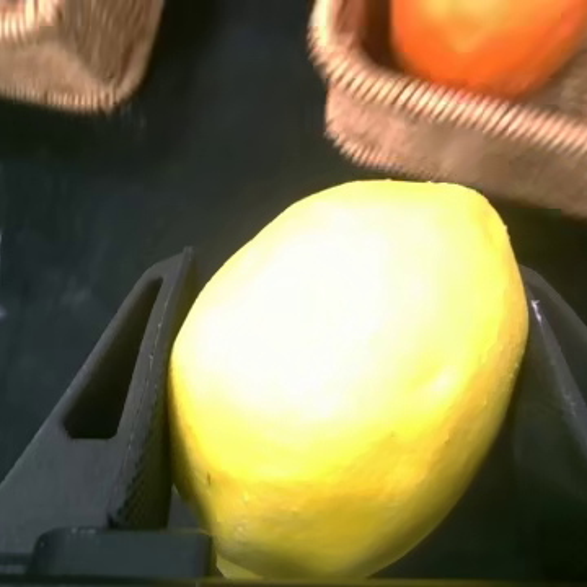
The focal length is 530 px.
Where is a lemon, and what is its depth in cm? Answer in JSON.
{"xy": [349, 348], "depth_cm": 8.0}
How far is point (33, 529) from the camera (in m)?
0.07
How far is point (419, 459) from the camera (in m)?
0.08
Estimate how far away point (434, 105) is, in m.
0.16
